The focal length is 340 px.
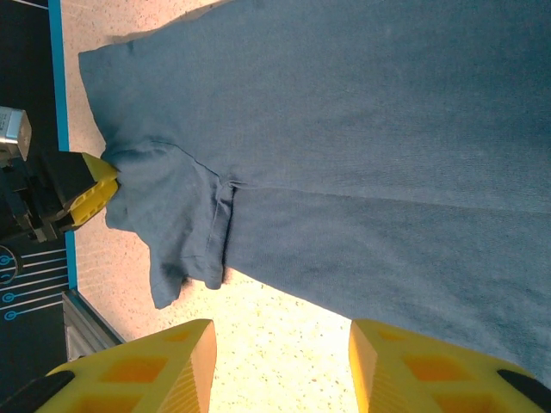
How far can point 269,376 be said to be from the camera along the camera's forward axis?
0.903 feet

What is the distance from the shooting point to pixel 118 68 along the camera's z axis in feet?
1.180

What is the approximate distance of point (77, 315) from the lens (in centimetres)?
61.6

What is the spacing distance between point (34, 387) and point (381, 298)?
0.574 ft

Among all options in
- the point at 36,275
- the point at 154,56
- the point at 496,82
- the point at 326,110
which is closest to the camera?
the point at 496,82

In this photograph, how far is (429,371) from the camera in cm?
7.0

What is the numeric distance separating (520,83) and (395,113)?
0.181 feet

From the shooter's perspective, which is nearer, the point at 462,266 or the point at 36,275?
the point at 462,266

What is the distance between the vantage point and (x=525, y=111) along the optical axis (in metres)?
0.142

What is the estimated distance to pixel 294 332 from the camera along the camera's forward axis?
0.819 feet

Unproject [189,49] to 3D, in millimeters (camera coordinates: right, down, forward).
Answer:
(-76, -141, 294)

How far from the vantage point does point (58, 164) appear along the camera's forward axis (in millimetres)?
319

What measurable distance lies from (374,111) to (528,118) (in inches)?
2.83

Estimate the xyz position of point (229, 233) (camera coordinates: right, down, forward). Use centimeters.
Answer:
(-4.0, 2.0, 28.6)

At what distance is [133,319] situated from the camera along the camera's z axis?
448 millimetres

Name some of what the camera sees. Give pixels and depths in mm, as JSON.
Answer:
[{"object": "shirt", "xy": [386, 128], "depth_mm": 184}]

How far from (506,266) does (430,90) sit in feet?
0.300

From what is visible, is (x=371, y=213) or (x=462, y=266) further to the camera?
(x=371, y=213)
